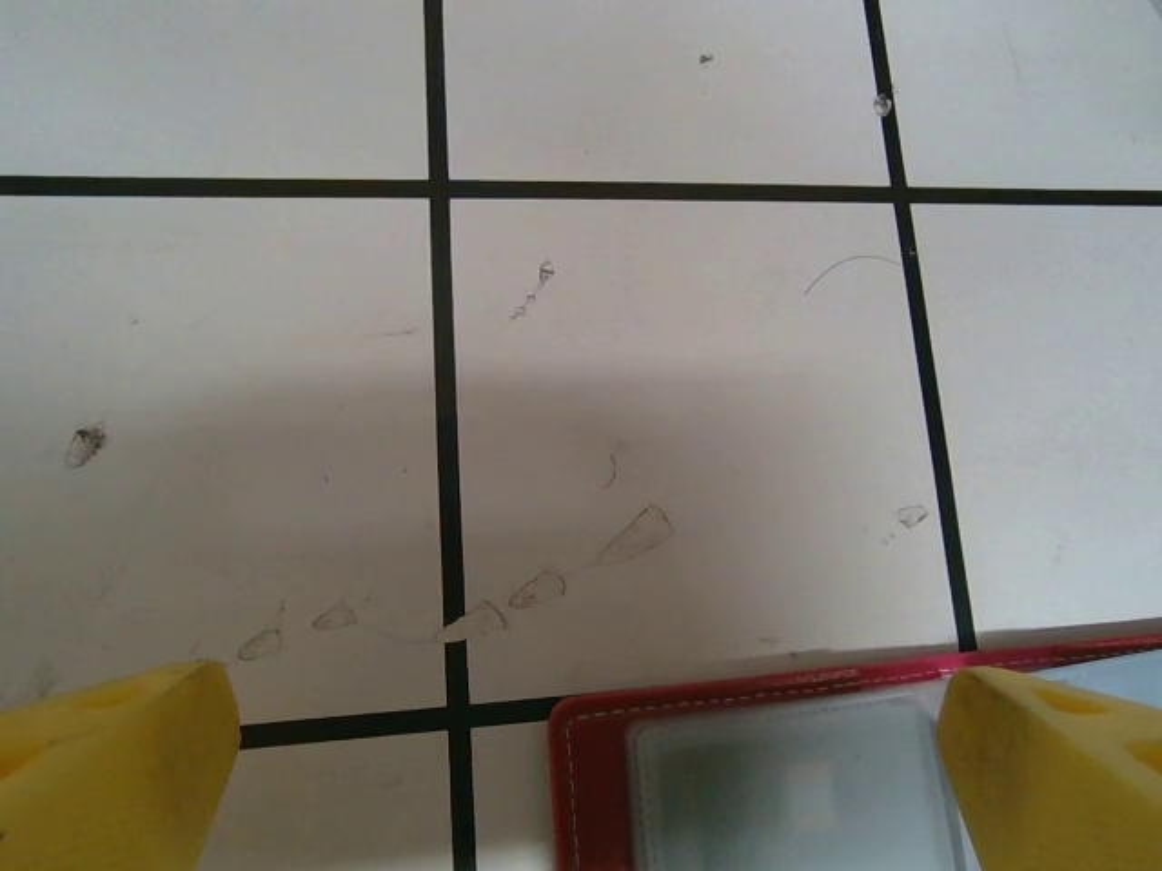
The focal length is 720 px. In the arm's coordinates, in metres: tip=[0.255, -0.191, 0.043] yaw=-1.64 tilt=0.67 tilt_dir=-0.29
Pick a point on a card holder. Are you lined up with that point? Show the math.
Card holder: pixel (600, 781)
Where the gripper would land, going straight down: (551, 667)
Error right in the picture ≈ 0.009 m
Error up in the picture ≈ -0.019 m
Picture right, in the arm's axes = (cos(yaw), sin(yaw)) = (cos(-1.64), sin(-1.64)) = (-0.069, -0.998)
Picture up, in the arm's axes = (-sin(yaw), cos(yaw)) = (0.998, -0.069)
Move = error right × picture right + error up × picture up = 0.009 × (-0.069, -0.998) + (-0.019) × (0.998, -0.069) = (-0.020, -0.008) m
Target = tip + move = (0.255, -0.191) + (-0.020, -0.008) = (0.235, -0.199) m
Distance to move = √((-0.020)² + (-0.008)²) = 0.022 m
Lined up (within 0.02 m)? 0.022 ≥ 0.02, so no
